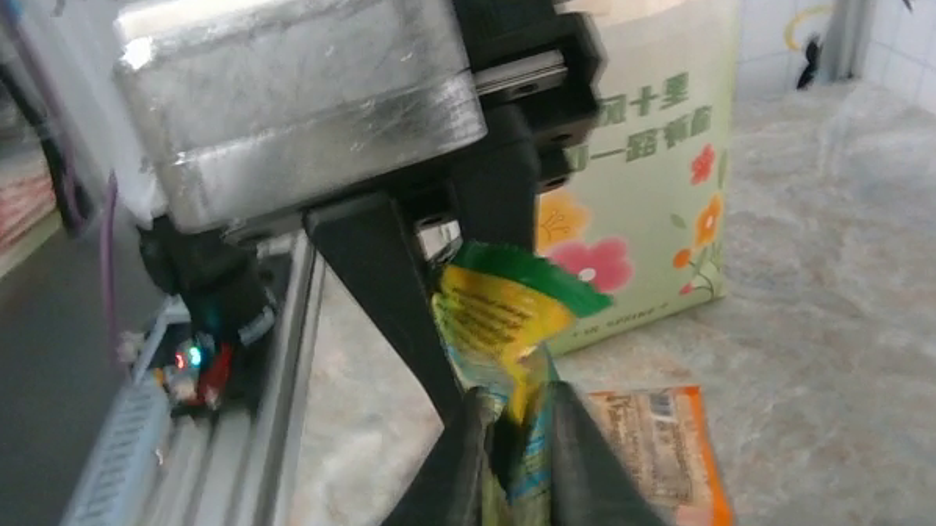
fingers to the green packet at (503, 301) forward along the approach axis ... 2.5cm
